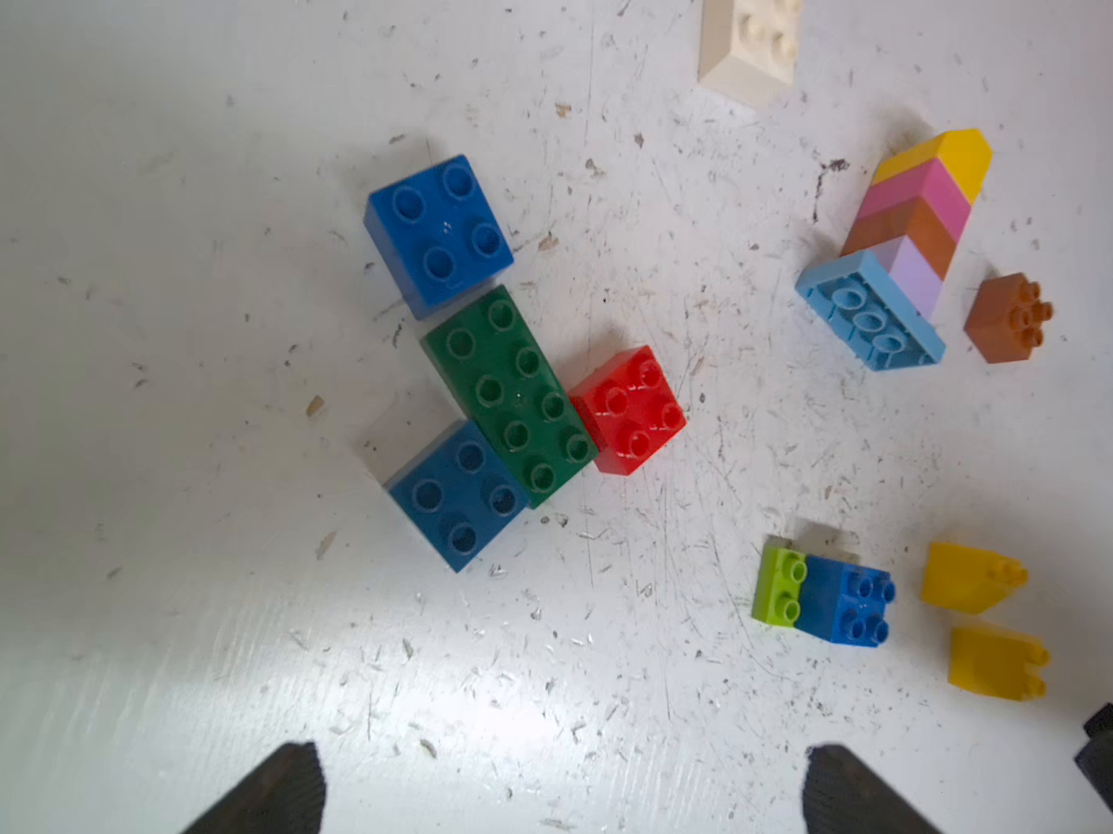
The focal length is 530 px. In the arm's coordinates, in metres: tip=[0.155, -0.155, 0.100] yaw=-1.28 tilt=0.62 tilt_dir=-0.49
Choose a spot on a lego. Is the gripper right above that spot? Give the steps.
Lego: pixel (483, 350)
Where the gripper would land: (439, 624)
Offset right in the picture ≈ 0.013 m
Offset up in the picture ≈ 0.084 m
Picture right, in the arm's axes = (cos(yaw), sin(yaw)) = (cos(-1.28), sin(-1.28)) = (0.287, -0.958)
Picture up, in the arm's axes = (-sin(yaw), cos(yaw)) = (0.958, 0.287)
Move = offset right × picture right + offset up × picture up = 0.013 × (0.287, -0.958) + 0.084 × (0.958, 0.287) = (0.084, 0.012) m
Target = tip + move = (0.155, -0.155) + (0.084, 0.012) = (0.239, -0.143) m
Length of the move = √(0.084² + 0.012²) = 0.085 m
Lined up (within 0.02 m)? 0.085 ≥ 0.02, so no
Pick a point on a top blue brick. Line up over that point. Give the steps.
Top blue brick: pixel (431, 222)
Where the gripper would land: (439, 624)
Offset right in the picture ≈ -0.005 m
Offset up in the picture ≈ 0.115 m
Picture right, in the arm's axes = (cos(yaw), sin(yaw)) = (cos(-1.28), sin(-1.28)) = (0.287, -0.958)
Picture up, in the arm's axes = (-sin(yaw), cos(yaw)) = (0.958, 0.287)
Move = offset right × picture right + offset up × picture up = -0.005 × (0.287, -0.958) + 0.115 × (0.958, 0.287) = (0.109, 0.038) m
Target = tip + move = (0.155, -0.155) + (0.109, 0.038) = (0.264, -0.117) m
Length of the move = √(0.109² + 0.038²) = 0.115 m
Lined up before moving (within 0.02 m)? 0.115 ≥ 0.02, so no
